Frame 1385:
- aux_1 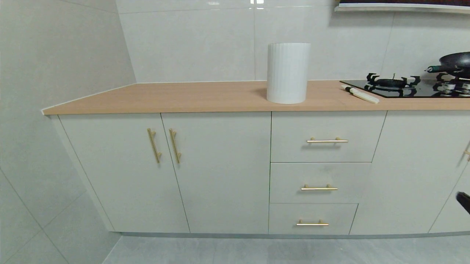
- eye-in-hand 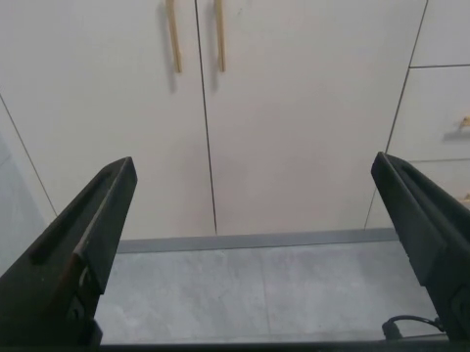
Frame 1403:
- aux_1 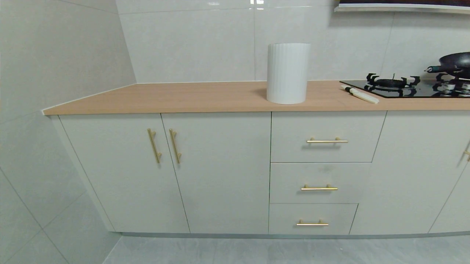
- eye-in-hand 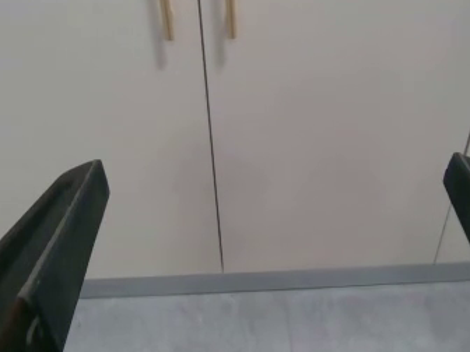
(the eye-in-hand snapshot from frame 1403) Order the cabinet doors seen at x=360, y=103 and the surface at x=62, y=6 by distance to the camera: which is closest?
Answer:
the surface at x=62, y=6
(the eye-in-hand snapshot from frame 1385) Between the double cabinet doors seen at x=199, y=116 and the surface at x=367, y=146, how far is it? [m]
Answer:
0.382 m
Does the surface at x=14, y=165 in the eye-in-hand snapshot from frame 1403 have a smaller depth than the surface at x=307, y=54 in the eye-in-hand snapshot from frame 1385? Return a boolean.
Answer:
false
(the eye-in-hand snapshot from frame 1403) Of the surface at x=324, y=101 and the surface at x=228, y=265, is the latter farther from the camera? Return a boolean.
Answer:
true
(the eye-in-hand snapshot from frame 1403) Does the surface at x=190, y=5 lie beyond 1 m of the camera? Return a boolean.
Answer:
false
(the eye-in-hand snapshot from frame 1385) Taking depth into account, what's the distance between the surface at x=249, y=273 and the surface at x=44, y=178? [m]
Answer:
0.574 m
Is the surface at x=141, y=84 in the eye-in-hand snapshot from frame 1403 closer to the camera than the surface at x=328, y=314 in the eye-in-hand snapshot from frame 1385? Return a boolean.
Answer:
true
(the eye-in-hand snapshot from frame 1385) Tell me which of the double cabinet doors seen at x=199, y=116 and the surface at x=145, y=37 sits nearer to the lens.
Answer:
the surface at x=145, y=37
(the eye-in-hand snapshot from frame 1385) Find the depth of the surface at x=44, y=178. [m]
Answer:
0.702 m
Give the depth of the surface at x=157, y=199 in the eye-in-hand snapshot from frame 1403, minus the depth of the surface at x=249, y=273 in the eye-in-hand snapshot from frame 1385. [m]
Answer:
-0.153 m
